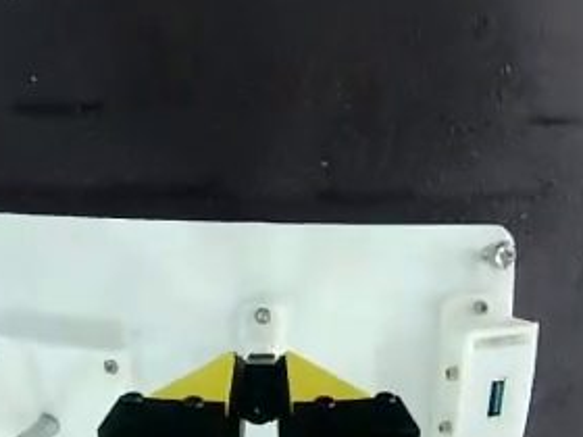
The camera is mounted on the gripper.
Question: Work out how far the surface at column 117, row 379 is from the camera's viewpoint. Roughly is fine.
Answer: Roughly 5 in.

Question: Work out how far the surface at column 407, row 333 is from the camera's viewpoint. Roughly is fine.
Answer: Roughly 6 in.

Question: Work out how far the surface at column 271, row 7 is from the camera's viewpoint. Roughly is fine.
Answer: Roughly 6 in.

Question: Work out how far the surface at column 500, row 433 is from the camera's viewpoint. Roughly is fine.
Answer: Roughly 5 in.

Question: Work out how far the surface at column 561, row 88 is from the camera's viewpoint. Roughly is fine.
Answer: Roughly 7 in.

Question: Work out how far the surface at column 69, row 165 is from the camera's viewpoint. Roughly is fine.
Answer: Roughly 6 in.

